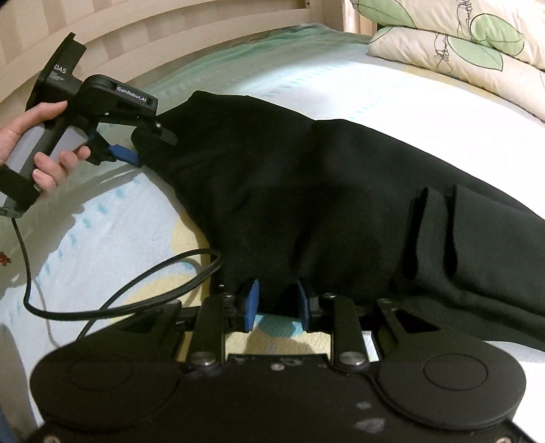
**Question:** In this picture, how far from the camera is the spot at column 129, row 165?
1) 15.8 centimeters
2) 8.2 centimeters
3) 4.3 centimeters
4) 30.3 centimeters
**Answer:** 4) 30.3 centimeters

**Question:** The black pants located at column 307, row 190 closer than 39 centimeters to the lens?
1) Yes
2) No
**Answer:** 1) Yes

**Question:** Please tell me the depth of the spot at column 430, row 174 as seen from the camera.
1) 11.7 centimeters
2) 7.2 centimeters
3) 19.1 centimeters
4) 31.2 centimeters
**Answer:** 3) 19.1 centimeters

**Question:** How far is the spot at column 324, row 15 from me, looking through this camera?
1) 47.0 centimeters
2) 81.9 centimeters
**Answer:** 2) 81.9 centimeters

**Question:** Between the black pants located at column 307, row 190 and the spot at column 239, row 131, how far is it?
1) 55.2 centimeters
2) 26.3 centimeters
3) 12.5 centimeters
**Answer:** 3) 12.5 centimeters

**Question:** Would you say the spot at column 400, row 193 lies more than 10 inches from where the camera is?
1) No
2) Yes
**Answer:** 1) No

